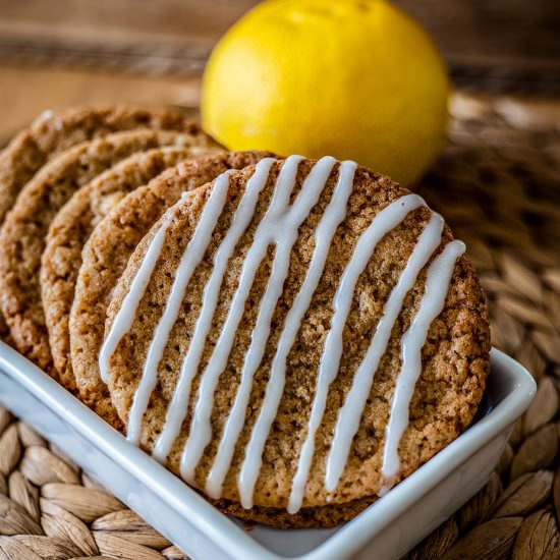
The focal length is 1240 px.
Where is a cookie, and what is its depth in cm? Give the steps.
Position in the image: (295, 340)
Edge pixels: (103, 377), (485, 303)
Size in pixels = √((485 - 103)² + (377 - 303)²) = 389 px
Actual size ≈ 8.3 cm
Depth = focal length · actual size / size in pixels = 1240 · 8.3 / 389 = 26.5 cm
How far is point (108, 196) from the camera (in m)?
0.296
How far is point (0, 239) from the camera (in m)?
0.299
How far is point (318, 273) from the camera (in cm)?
26.6
